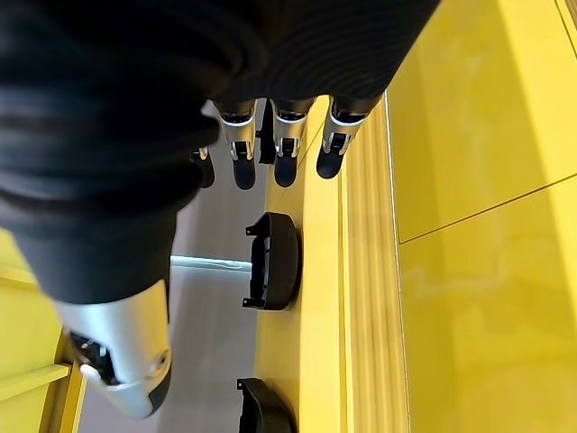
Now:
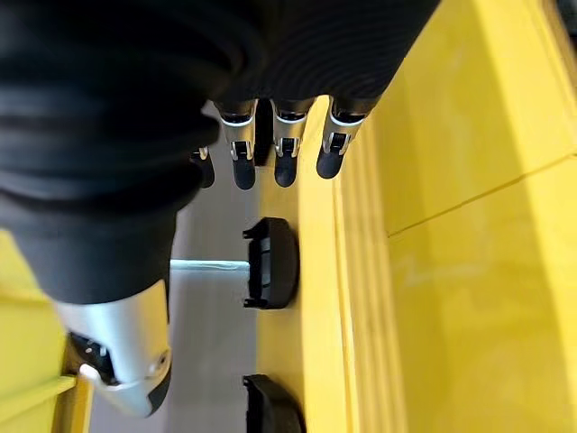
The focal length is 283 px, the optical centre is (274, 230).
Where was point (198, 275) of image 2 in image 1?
[202, 273]
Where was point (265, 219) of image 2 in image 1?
[267, 216]
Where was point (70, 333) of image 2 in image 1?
on the gripper
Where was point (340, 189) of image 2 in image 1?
[347, 187]
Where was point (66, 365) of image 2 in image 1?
[61, 354]
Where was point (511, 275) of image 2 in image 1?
[529, 292]
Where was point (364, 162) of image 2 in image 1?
[375, 160]
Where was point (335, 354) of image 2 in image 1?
[332, 362]
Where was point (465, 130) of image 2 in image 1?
[486, 136]
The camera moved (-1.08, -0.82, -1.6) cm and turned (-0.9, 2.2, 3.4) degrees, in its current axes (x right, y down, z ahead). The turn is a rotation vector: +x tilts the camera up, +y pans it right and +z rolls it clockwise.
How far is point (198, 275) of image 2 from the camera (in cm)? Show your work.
In image 1: (202, 273)
Lens distortion: small
Corrected for the turn = (202, 273) rotated by (0.9, -2.2, -3.4) degrees = (193, 273)
Parallax in x = 193 - 198 = -5 px, too small to triangulate
Depth ≈ 105.2 cm
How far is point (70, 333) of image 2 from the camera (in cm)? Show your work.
In image 1: it moves with the camera, so can't triangulate
Depth ≈ 6.7 cm
